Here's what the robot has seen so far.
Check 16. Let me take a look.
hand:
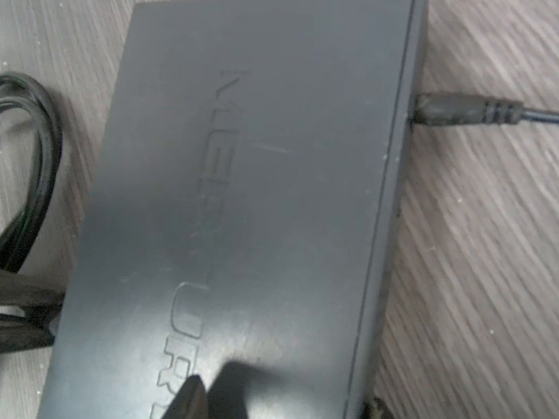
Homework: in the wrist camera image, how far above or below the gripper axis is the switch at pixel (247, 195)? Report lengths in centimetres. up by 4.5
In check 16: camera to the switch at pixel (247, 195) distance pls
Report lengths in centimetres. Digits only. 10.5
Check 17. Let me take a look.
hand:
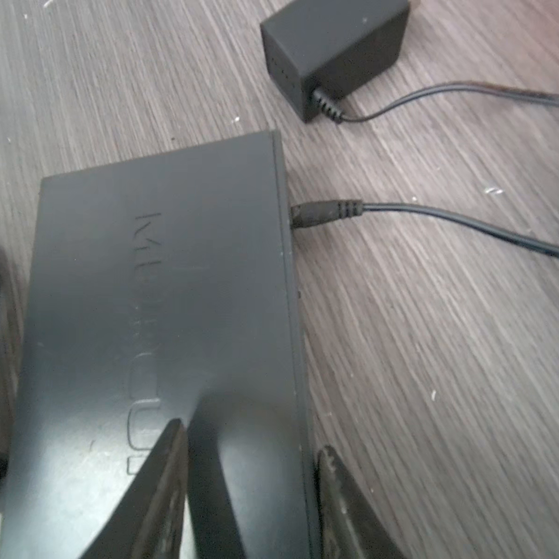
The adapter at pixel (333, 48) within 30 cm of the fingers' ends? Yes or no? Yes
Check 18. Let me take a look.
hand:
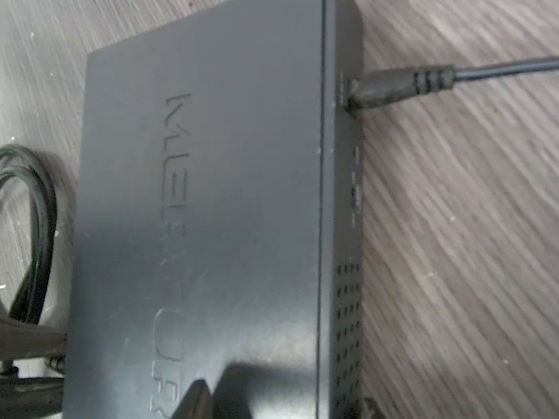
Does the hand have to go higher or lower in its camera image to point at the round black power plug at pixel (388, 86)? up
